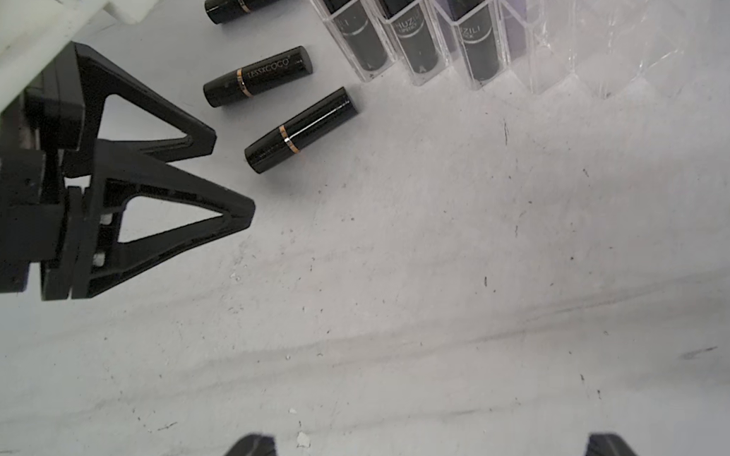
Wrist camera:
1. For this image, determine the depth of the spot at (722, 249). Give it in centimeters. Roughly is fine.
approx. 22cm
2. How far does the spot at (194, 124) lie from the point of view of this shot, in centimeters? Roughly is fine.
approx. 29cm
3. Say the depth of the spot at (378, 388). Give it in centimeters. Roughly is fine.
approx. 27cm
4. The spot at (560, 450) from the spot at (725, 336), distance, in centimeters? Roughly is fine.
approx. 9cm
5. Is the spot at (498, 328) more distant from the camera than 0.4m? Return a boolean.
false
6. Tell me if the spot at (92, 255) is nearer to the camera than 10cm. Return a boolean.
false
